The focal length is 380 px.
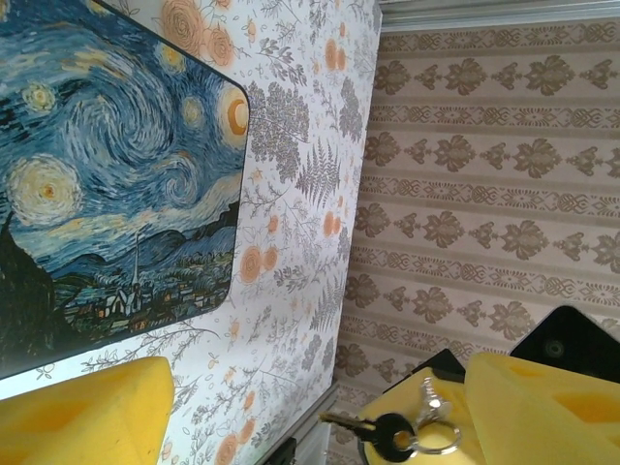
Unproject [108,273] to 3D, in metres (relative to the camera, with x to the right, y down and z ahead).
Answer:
(-0.081, 0.016, 0.148)

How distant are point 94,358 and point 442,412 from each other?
0.212 metres

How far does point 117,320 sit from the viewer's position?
6.11 inches

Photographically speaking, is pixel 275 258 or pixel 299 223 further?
pixel 299 223

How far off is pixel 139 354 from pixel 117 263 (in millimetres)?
143

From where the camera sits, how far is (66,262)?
132mm

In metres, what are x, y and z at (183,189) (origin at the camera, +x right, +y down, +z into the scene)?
(-0.062, -0.021, 0.179)

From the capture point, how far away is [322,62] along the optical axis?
480 mm

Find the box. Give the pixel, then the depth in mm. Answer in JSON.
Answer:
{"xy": [117, 174], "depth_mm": 145}

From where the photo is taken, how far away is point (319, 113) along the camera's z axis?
19.52 inches

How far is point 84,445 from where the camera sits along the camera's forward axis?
0.198 ft

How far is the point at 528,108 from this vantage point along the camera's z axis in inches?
25.48

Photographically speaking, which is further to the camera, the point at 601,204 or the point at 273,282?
the point at 601,204

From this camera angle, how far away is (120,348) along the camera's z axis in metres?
0.251

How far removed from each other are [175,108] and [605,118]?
0.703 meters

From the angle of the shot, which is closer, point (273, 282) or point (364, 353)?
point (273, 282)

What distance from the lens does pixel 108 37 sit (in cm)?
13.3

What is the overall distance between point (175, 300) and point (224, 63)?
0.211 m
